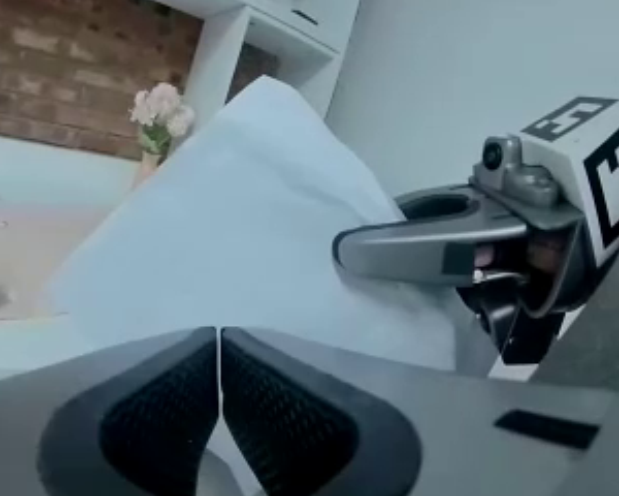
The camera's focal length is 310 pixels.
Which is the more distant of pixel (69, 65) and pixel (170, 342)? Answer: pixel (69, 65)
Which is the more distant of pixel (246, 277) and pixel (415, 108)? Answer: pixel (415, 108)
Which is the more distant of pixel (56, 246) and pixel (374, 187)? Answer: pixel (56, 246)
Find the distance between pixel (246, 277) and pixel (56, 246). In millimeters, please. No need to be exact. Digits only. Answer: 408
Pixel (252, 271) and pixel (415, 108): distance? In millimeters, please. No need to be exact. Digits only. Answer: 986
